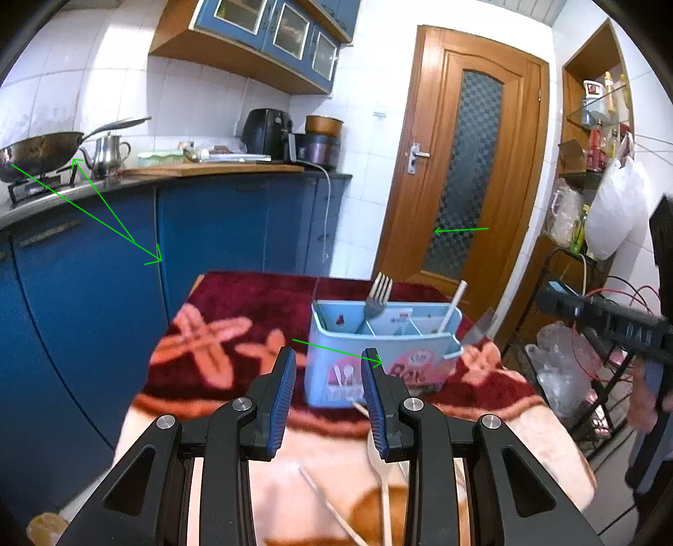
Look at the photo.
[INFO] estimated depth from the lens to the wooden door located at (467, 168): 1.180 metres.
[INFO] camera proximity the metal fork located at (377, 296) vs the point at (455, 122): The metal fork located at (377, 296).
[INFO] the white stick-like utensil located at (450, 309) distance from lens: 0.316 metres.
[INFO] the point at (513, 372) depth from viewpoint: 0.356 metres.
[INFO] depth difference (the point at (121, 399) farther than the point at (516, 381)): 0.176 metres.
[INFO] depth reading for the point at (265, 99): 1.229 metres.
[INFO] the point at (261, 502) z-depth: 0.160 metres.
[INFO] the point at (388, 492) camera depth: 0.177 metres.
